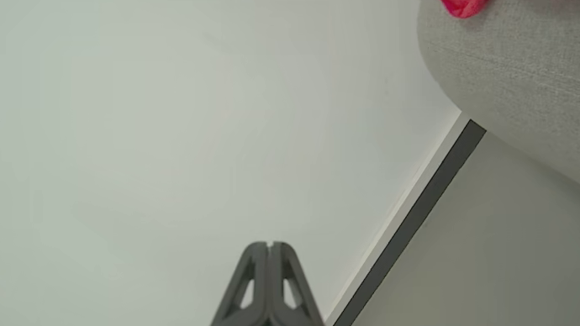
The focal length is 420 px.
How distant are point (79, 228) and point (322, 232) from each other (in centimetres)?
43.7

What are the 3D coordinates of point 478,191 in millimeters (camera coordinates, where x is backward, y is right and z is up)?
(-707, 319, -48)

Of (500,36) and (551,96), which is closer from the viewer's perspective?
(551,96)

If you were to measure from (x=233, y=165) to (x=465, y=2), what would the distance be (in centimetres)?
45.7

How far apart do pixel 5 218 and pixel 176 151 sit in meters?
0.318

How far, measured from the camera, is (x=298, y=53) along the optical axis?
0.645 metres

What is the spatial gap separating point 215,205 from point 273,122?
0.178 meters

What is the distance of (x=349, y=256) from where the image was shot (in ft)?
2.635

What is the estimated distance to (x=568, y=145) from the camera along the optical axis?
0.258 metres

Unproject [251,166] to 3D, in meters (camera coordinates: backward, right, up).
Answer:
(-0.701, -0.067, -0.006)

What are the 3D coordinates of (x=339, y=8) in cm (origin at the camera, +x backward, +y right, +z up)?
(-63.2, 6.8, 22.0)

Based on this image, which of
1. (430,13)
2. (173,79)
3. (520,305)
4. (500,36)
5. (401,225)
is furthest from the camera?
(401,225)

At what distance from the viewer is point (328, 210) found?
757mm

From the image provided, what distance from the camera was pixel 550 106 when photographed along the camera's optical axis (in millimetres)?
255

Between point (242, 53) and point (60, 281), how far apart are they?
531 millimetres

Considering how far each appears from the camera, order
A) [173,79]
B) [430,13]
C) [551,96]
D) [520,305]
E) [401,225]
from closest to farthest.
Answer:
[551,96], [430,13], [520,305], [173,79], [401,225]

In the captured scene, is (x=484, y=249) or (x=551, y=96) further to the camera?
(x=484, y=249)

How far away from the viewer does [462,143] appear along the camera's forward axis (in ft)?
2.434

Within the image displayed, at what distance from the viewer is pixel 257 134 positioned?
68.2 cm

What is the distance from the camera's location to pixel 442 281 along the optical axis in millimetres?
696

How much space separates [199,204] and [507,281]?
1.648ft

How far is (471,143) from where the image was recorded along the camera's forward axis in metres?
0.746

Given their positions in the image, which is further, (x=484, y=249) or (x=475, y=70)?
(x=484, y=249)
